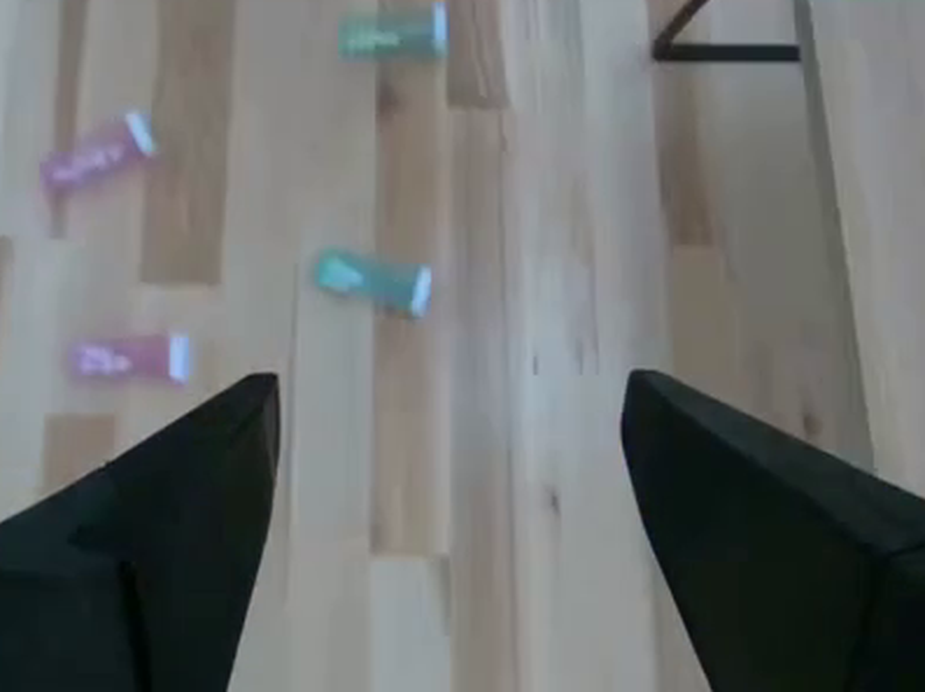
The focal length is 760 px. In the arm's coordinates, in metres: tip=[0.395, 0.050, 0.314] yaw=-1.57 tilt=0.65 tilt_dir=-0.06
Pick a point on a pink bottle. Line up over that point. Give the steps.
Pink bottle: at (119, 145)
Going straight down, the gripper lands at: (378, 474)
Offset right in the image: about -0.154 m
Offset up in the image: about 0.186 m
Image right, in the arm's axes = (cos(yaw), sin(yaw)) = (cos(-1.57), sin(-1.57)) = (0.001, -1.000)
Image up, in the arm's axes = (-sin(yaw), cos(yaw)) = (1.000, 0.001)
Move = offset right * image right + offset up * image up = -0.154 * (0.001, -1.000) + 0.186 * (1.000, 0.001) = (0.186, 0.154) m
Target = tip + move = (0.395, 0.050) + (0.186, 0.154) = (0.581, 0.204) m
Distance to move = sqrt(0.186^2 + 0.154^2) = 0.241 m
Lined up to begin with (within 0.02 m)? 0.241 >= 0.02, so no
